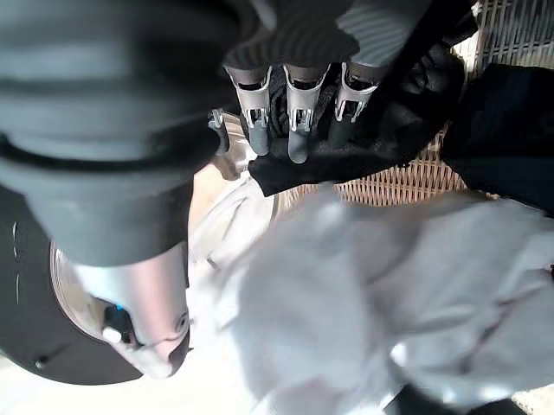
Estimate depth: the surface at (x=117, y=280). Answer in cm. Format: JSON
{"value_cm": 7.1}

Has the surface at (x=139, y=283) got more than 10cm of space between it and the camera? Format: JSON
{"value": false}

What's the camera depth reading for the surface at (x=104, y=287) (cm)? Format: JSON
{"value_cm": 7.2}

Give me the range from the camera to the surface at (x=518, y=27). Answer in cm. Format: JSON
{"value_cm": 19.8}

What's the distance to the surface at (x=115, y=34) from the camera position (cm)? Format: JSON
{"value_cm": 3.9}

what is distance of the surface at (x=475, y=73) to the camera
Answer in cm. Format: JSON
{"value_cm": 22.8}

The surface at (x=150, y=223) is how far from the camera (cm)? Format: JSON
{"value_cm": 6.4}

